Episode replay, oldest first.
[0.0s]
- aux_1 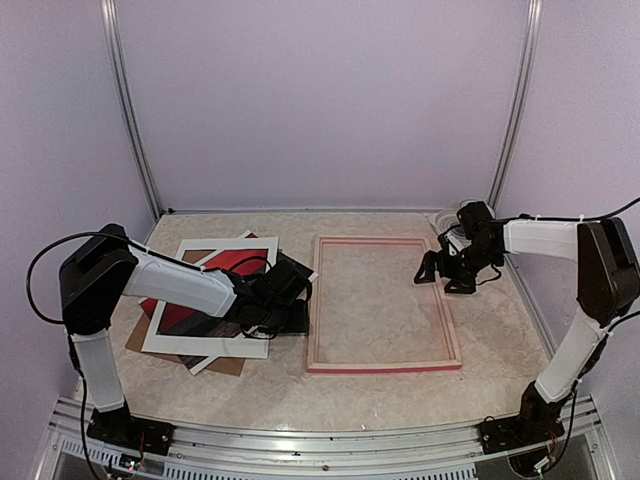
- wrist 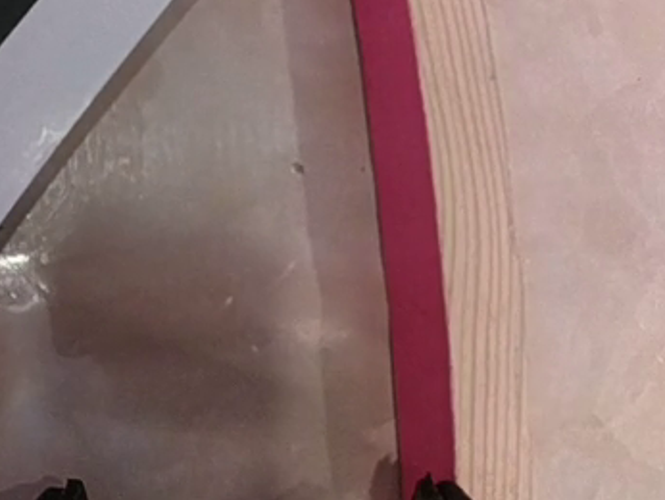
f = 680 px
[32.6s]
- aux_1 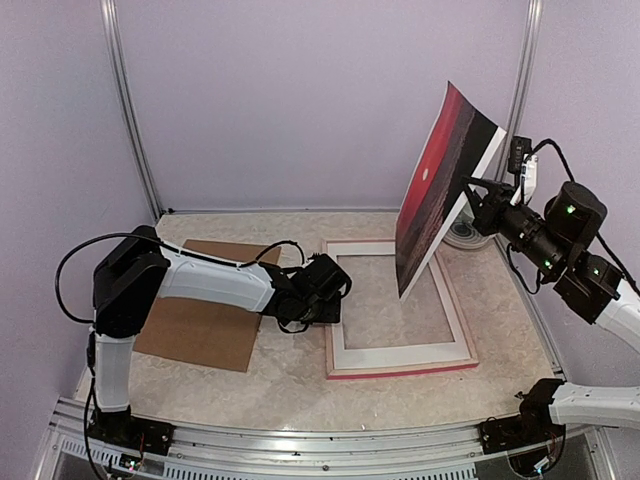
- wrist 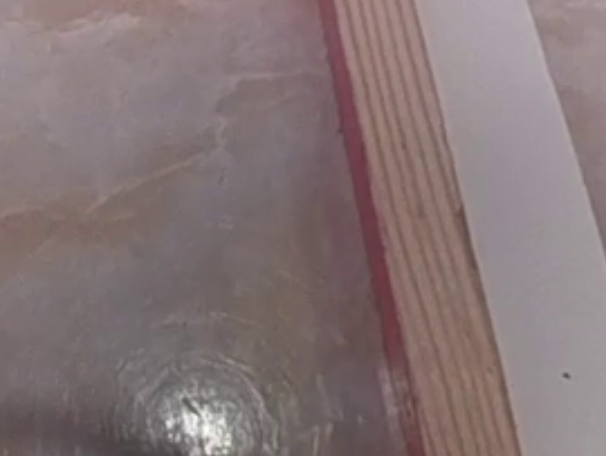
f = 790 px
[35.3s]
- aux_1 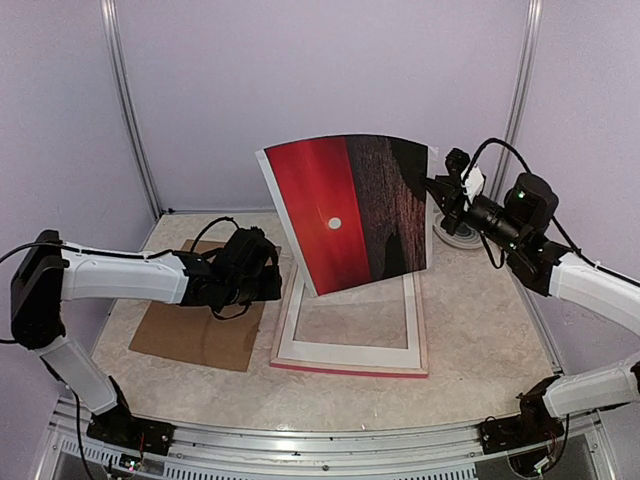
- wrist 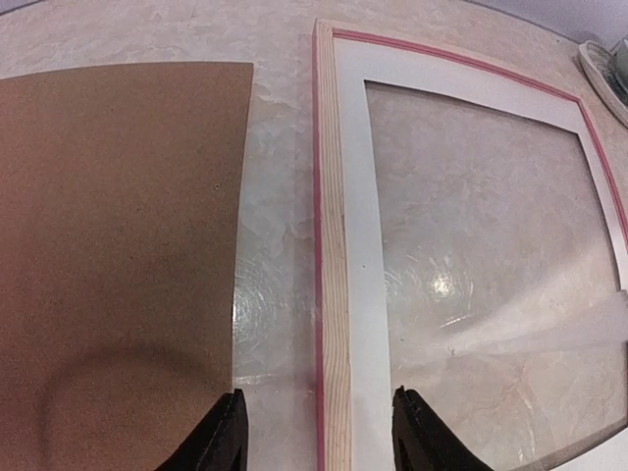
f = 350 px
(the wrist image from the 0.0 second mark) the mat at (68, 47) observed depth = 8.8 centimetres
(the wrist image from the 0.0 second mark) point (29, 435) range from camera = 9.5 centimetres
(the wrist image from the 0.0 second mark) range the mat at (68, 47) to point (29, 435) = 5.9 centimetres
